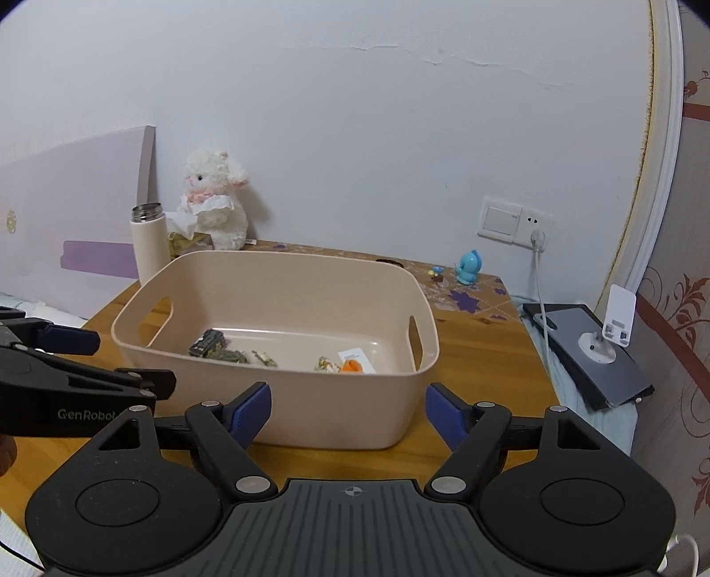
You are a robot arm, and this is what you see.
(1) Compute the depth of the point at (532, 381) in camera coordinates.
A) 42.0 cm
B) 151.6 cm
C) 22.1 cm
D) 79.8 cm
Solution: A
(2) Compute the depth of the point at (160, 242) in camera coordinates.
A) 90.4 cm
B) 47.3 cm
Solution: B
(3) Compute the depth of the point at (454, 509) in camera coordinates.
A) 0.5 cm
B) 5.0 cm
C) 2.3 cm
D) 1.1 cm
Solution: B
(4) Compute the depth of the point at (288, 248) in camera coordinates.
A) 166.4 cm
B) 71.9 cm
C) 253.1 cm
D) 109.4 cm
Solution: B
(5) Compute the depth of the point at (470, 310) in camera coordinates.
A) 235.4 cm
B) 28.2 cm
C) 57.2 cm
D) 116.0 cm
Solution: C
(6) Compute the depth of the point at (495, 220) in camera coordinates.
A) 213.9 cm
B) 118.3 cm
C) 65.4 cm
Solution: C
